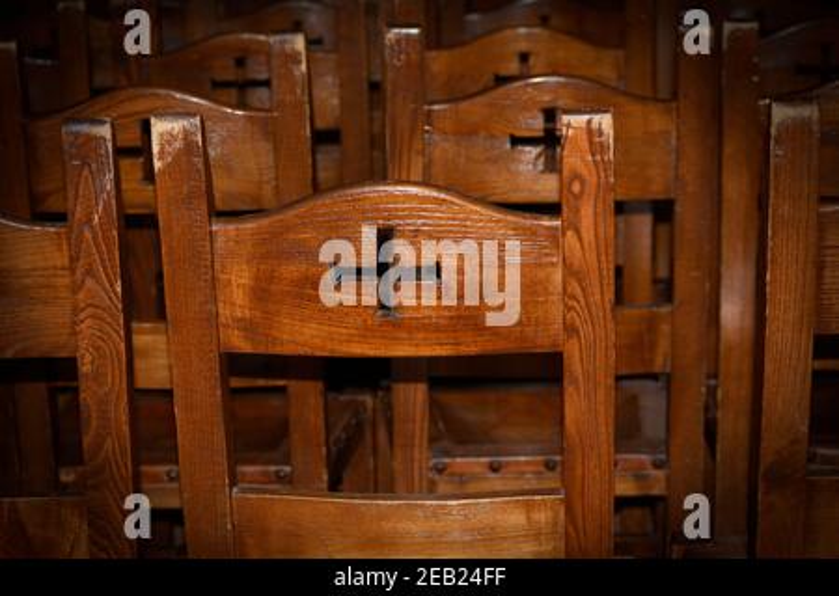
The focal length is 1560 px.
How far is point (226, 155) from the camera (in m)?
1.76
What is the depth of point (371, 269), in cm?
126.6
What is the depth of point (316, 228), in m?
1.26
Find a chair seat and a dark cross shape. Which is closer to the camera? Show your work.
Chair seat: at (250, 440), depth ≈ 216.2 cm
Dark cross shape: at (383, 270), depth ≈ 127.0 cm
Depths: 127.0 < 216.2
Answer: dark cross shape
